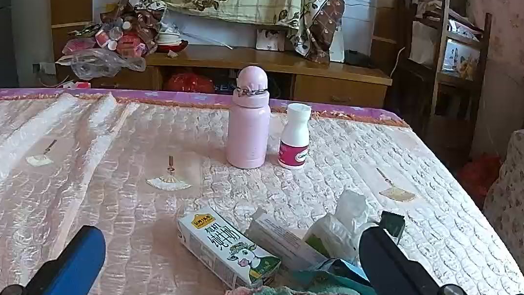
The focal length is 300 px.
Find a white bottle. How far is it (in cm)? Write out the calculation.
Location: (294, 141)
Edges: (290, 168), (299, 103)
Size in pixels = sqrt((299 - 290)^2 + (168 - 103)^2) = 66 px
Real size: about 11.4 cm
Depth = focal length * real size / size in pixels = 300 * 11.4 / 66 = 51.8 cm
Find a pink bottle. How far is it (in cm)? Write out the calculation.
Location: (250, 113)
Edges: (245, 168), (254, 65)
Size in pixels = sqrt((254 - 245)^2 + (168 - 65)^2) = 103 px
Real size: about 17.2 cm
Depth = focal length * real size / size in pixels = 300 * 17.2 / 103 = 50.1 cm
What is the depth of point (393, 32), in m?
1.608
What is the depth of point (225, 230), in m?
0.326
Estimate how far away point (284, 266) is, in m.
0.292
